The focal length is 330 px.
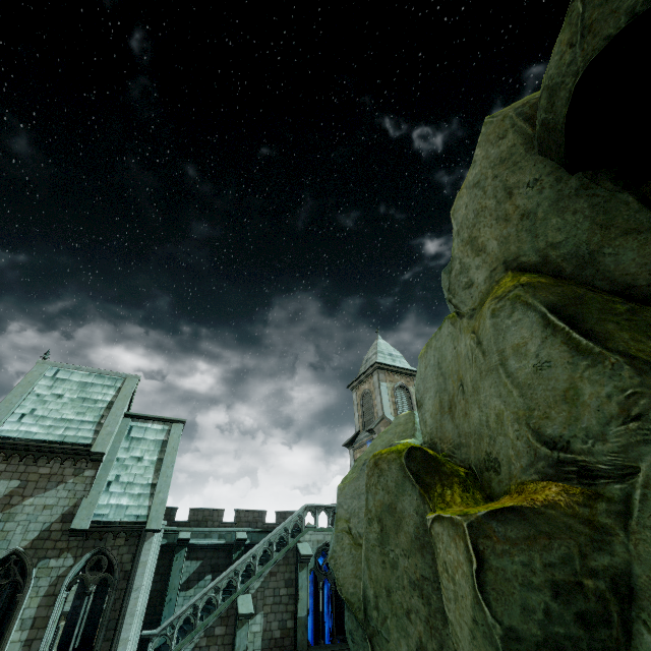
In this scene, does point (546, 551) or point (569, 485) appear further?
point (569, 485)

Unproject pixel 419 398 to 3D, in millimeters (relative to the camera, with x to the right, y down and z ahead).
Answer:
(1946, 1504, 6730)

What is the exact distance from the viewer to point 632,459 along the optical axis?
7.43 ft

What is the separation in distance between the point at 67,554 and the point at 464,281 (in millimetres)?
19752

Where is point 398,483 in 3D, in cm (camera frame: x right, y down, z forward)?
(92, 199, 410)

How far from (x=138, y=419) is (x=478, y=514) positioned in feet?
74.4

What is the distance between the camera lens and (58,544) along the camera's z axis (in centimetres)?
1455

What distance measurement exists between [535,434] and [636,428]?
0.73 meters

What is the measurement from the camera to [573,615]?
2.05m

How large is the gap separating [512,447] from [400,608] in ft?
7.44

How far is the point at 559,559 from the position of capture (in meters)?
2.19

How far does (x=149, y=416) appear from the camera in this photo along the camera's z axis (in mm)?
20734

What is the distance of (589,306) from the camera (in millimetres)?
3145

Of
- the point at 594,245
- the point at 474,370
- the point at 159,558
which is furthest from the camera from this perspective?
the point at 159,558

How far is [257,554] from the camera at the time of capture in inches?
707

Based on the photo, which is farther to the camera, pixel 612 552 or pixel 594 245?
pixel 594 245

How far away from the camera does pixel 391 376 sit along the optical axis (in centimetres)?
3055

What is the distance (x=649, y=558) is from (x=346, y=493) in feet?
34.0

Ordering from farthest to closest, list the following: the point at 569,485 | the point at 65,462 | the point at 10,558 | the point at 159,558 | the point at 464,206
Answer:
1. the point at 159,558
2. the point at 65,462
3. the point at 10,558
4. the point at 464,206
5. the point at 569,485

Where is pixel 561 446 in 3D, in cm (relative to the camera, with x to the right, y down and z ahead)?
(193, 98, 266)

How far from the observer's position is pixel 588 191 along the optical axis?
3732 mm

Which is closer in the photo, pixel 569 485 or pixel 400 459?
pixel 569 485

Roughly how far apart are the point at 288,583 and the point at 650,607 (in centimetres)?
2069
